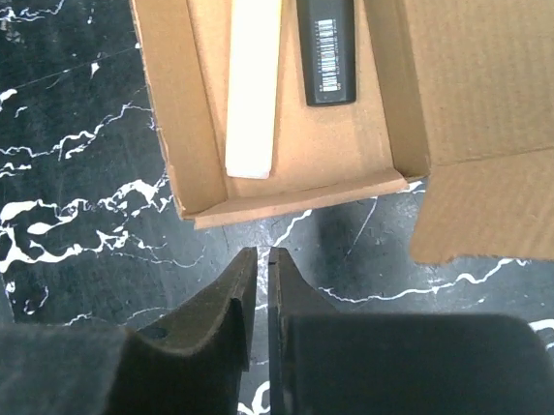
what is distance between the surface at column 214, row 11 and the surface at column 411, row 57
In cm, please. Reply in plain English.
Roughly 11.2 cm in a straight line.
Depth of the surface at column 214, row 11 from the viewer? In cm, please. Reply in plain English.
Close to 21.6 cm.
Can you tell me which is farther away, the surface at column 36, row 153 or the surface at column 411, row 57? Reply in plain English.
The more distant is the surface at column 36, row 153.
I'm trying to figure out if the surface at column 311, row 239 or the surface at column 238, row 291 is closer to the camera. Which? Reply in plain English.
The surface at column 238, row 291 is in front.
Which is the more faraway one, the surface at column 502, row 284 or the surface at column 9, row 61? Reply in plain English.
The surface at column 9, row 61.
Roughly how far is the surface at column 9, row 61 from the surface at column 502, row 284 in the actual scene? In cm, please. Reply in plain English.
That's roughly 29.6 cm.
